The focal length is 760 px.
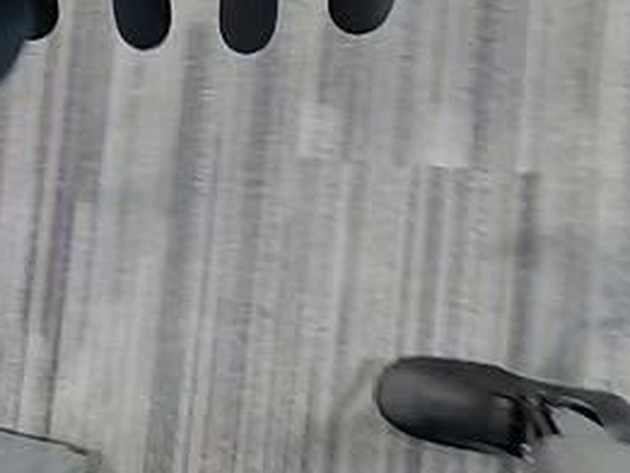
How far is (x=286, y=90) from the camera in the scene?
2.162 feet

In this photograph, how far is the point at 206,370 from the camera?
2.138 ft

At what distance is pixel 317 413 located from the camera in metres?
0.643

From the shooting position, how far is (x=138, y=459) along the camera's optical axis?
0.651m

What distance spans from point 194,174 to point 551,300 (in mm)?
304

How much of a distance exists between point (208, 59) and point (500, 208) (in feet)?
0.899

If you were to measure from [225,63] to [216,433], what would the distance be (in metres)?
0.320

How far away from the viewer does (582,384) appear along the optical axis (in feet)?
2.122

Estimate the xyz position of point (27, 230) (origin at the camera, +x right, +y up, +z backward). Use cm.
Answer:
(-26.5, 0.5, -67.4)

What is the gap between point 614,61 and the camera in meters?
0.648

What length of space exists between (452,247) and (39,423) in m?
0.390

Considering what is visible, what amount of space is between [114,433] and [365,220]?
285 millimetres

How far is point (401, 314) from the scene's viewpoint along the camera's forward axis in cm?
64.2

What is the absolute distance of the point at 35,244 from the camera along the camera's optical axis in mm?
673

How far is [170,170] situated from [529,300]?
12.28 inches

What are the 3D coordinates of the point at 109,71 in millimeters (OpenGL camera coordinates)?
(-187, 152, -674)

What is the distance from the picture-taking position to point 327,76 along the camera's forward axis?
25.86 inches

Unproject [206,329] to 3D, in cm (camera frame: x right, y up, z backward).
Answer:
(-9.4, -8.0, -65.4)
